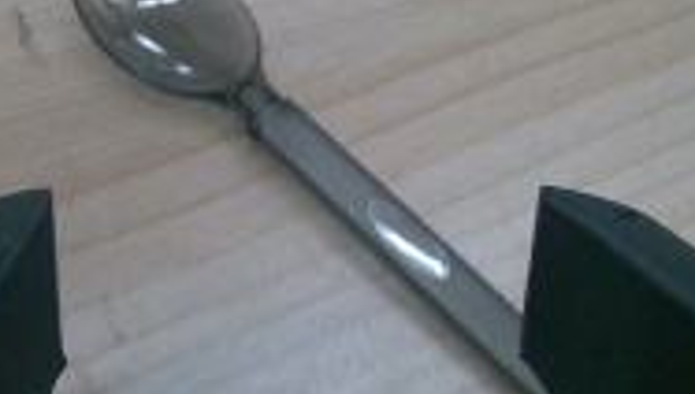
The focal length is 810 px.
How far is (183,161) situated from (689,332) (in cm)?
10.0

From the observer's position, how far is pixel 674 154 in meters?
0.182

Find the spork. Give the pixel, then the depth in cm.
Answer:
[299,146], 15.5 cm

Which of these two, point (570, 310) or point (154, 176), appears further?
point (154, 176)

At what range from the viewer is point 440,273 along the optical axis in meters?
0.149

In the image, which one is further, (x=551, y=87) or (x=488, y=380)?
(x=551, y=87)

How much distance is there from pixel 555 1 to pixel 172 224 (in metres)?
0.109

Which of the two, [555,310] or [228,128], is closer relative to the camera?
[555,310]

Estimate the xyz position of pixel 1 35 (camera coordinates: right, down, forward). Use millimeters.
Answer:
(-73, -34, 162)

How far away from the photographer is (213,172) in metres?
0.155

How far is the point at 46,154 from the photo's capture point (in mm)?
149

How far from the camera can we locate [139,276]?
141 mm

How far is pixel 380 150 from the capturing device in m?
0.167

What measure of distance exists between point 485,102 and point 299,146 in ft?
0.151

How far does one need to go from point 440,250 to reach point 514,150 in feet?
0.115

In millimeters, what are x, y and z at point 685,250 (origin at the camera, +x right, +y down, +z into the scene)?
(34, 6, 90)

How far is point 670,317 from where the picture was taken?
0.268 feet

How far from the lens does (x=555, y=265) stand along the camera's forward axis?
10.1cm
